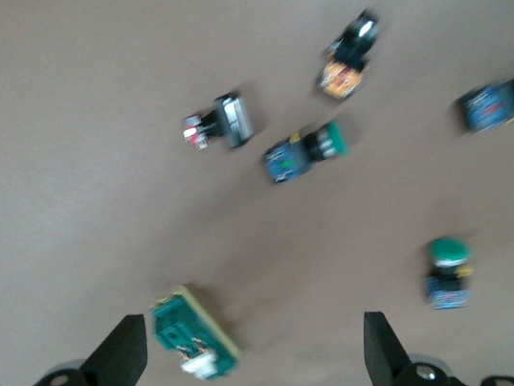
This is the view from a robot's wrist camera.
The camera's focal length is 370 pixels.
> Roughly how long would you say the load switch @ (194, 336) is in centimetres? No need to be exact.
~12 cm
